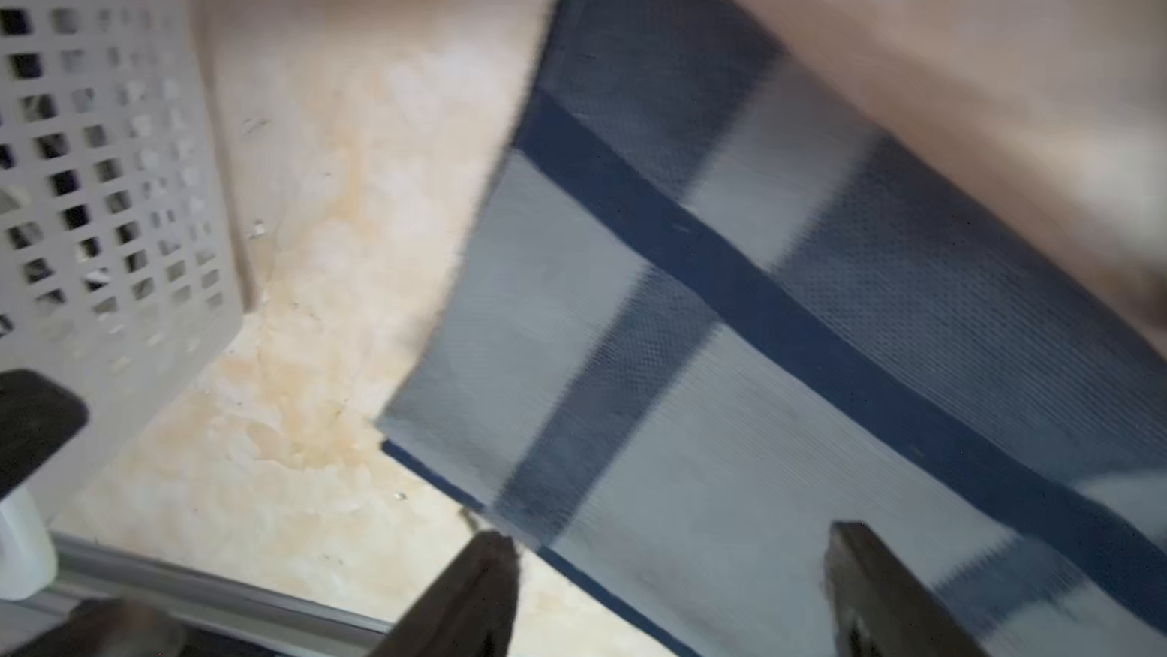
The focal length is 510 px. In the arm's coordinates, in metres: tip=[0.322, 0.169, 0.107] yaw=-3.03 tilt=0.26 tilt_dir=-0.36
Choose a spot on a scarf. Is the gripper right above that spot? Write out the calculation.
Scarf: pixel (720, 343)
Going straight down, the gripper lands at: (718, 355)
Gap right in the image ≈ 0.001 m
Gap up in the image ≈ 0.005 m
Image right, in the arm's axes = (cos(yaw), sin(yaw)) = (cos(-3.03), sin(-3.03)) = (-0.994, -0.111)
Image up, in the arm's axes = (-sin(yaw), cos(yaw)) = (0.111, -0.994)
Move = gap right × image right + gap up × image up = 0.001 × (-0.994, -0.111) + 0.005 × (0.111, -0.994) = (0.000, -0.005) m
Target = tip + move = (0.322, 0.169) + (0.000, -0.005) = (0.322, 0.164) m
Distance to move = √(0.000² + (-0.005)²) = 0.005 m
Lined up (within 0.02 m)? 0.005 < 0.02, so yes
